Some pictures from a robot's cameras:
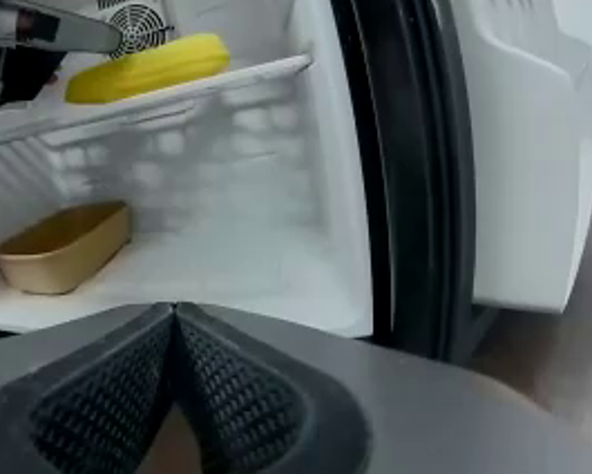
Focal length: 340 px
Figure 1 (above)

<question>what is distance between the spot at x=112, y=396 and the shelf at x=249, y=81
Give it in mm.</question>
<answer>approx 197 millimeters</answer>
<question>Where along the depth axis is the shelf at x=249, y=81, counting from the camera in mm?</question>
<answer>It's 209 millimeters away.</answer>
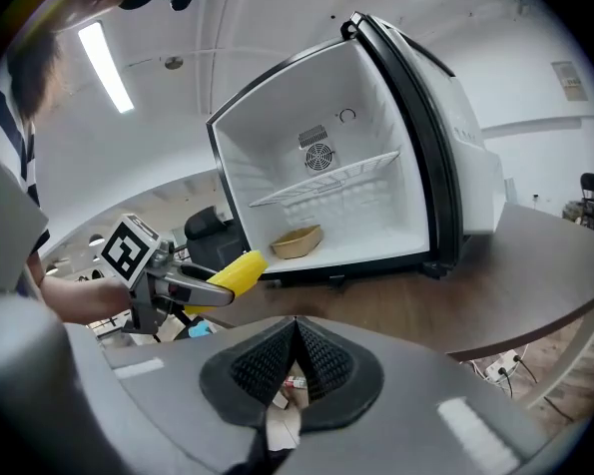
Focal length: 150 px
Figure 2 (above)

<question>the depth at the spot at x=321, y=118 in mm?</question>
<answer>It's roughly 402 millimeters from the lens.</answer>
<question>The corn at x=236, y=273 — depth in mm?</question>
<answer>I'd estimate 209 millimeters.</answer>
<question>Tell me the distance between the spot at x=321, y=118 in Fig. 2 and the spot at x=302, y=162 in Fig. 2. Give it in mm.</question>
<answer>Roughly 157 millimeters in a straight line.</answer>
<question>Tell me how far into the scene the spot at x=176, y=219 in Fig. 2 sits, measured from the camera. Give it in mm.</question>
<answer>It's about 2864 millimeters away.</answer>
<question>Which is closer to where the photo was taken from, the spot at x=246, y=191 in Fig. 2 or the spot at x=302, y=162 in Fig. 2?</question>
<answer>Pretty sure it's the spot at x=246, y=191 in Fig. 2.</answer>
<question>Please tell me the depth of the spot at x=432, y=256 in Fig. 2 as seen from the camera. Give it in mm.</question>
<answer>Close to 217 millimeters.</answer>
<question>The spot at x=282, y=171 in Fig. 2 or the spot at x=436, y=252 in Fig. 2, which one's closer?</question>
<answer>The spot at x=436, y=252 in Fig. 2 is in front.</answer>
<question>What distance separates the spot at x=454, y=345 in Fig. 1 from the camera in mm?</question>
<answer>I'd say 207 millimeters.</answer>
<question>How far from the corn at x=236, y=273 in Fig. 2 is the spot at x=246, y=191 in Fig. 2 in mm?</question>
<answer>Around 263 millimeters.</answer>
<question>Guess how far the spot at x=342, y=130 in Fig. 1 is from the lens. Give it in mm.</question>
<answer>Somewhere near 195 millimeters.</answer>
